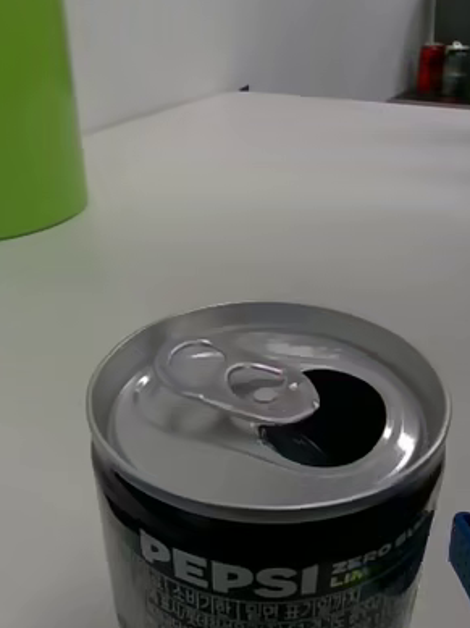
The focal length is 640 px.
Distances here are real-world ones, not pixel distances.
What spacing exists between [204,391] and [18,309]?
274mm

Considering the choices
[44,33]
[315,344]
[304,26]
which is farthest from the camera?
[304,26]

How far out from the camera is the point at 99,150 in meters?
0.629

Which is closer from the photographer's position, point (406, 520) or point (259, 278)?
point (406, 520)

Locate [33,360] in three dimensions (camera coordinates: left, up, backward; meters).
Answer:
(0.095, -0.022, -0.297)

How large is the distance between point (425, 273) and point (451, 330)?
0.069 m

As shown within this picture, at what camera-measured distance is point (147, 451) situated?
84mm

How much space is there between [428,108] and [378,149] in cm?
21.3

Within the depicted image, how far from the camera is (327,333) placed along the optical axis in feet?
0.358

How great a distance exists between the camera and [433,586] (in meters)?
0.177

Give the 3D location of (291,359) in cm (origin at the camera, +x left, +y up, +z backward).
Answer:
(-0.9, -0.7, -10.3)

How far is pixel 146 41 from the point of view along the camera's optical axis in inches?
29.36

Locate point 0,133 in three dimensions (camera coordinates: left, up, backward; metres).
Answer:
(0.148, 0.114, -0.405)

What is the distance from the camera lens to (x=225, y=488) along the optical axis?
77 millimetres

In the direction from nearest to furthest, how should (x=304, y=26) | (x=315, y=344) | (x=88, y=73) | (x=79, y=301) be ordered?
(x=315, y=344)
(x=79, y=301)
(x=88, y=73)
(x=304, y=26)

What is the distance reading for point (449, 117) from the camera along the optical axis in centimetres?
75.4

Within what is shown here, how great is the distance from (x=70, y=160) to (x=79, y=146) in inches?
0.80

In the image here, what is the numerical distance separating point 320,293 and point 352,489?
0.923ft

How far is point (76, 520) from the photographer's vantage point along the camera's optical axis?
207mm

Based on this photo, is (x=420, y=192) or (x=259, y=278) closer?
(x=259, y=278)

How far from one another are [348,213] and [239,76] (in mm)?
539

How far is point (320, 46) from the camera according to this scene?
112.1 cm

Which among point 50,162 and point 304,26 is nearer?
point 50,162
